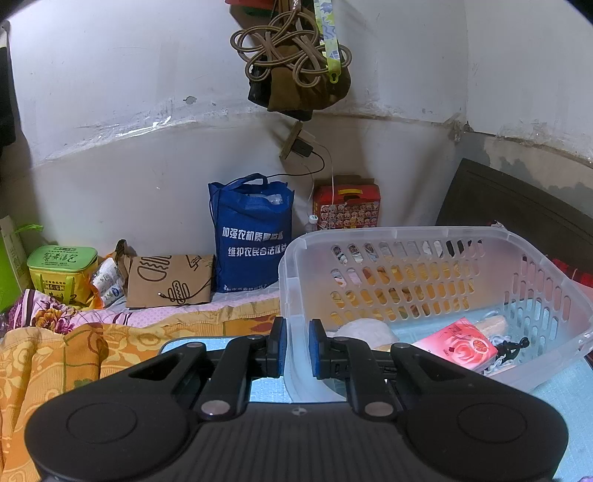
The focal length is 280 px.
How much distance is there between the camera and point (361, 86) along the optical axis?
0.81 metres

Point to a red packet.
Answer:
[460,346]

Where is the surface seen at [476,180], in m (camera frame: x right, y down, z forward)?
(0.751, -0.366, 0.985)

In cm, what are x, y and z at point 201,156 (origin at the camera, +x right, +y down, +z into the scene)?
(-30.8, -34.1, 78.0)

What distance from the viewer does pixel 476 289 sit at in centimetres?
29.7

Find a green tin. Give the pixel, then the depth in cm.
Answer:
(61, 270), 63.1 cm

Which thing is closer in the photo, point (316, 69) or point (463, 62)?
point (316, 69)

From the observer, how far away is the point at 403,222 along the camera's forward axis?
3.795 ft

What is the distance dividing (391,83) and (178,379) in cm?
110.3

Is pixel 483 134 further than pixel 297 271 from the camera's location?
Yes

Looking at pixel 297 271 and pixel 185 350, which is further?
pixel 297 271

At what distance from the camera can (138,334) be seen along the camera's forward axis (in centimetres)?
63.0

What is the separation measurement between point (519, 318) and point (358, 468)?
0.31 meters

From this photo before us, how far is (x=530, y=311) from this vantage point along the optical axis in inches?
8.81

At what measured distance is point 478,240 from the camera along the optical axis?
276 millimetres

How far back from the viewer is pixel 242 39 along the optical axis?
1.667 ft

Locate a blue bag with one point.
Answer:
(252, 237)

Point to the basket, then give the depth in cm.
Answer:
[408, 233], 26.7 cm

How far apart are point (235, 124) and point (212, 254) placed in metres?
0.45

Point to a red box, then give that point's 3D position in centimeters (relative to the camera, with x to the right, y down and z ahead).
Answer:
(347, 207), at (16.6, -20.9, 97.9)

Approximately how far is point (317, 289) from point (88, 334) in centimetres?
64.3

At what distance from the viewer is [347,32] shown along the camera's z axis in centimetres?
69.3
